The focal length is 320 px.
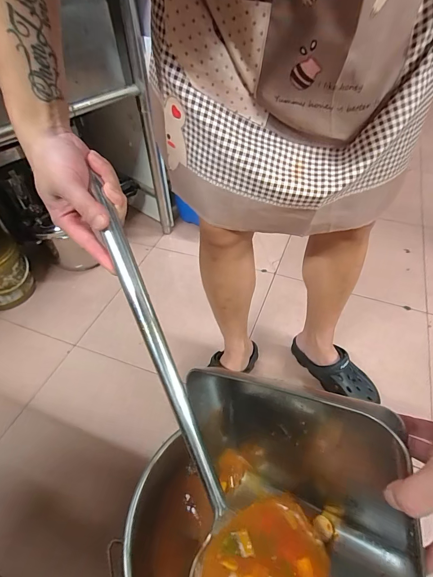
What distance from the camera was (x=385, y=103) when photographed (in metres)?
0.43

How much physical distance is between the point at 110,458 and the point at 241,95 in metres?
0.83

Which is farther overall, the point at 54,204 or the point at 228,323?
the point at 228,323

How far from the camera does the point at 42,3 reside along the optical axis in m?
0.32

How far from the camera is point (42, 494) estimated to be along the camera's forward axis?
0.75 meters

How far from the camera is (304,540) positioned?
0.31 metres

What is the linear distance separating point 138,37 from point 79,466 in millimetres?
1122

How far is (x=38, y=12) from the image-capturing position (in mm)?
316

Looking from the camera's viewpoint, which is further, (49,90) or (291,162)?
(291,162)

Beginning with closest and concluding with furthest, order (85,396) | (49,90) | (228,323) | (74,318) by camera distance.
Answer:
(49,90), (228,323), (85,396), (74,318)

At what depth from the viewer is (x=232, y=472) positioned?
1.398 feet

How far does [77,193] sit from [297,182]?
28.8 cm

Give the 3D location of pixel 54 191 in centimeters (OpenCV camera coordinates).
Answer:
(-16.1, -9.6, 32.4)

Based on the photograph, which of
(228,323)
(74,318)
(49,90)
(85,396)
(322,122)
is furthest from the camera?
(74,318)

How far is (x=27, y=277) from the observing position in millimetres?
1085

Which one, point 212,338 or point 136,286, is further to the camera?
point 212,338

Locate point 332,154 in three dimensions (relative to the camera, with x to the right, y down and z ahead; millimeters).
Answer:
(167, -192, 469)

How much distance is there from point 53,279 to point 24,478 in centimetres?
63.8

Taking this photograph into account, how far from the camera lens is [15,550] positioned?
671mm

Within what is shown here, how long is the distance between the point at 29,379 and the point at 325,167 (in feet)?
3.11

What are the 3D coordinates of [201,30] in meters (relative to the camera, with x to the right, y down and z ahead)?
(-0.018, -0.295, 0.379)

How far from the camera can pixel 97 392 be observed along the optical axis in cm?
91.3

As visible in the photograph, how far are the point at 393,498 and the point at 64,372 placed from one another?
923 mm
